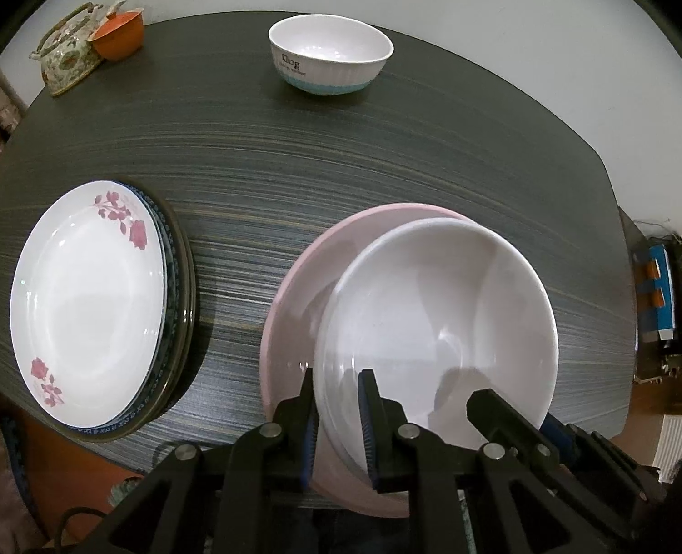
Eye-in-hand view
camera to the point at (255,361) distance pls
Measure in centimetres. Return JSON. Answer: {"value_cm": 16.8}
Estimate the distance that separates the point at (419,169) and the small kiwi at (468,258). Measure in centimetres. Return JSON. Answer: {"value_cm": null}
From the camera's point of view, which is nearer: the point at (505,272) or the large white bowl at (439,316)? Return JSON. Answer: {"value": "point at (505,272)"}
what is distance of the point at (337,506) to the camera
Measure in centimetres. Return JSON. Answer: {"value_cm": 15.5}
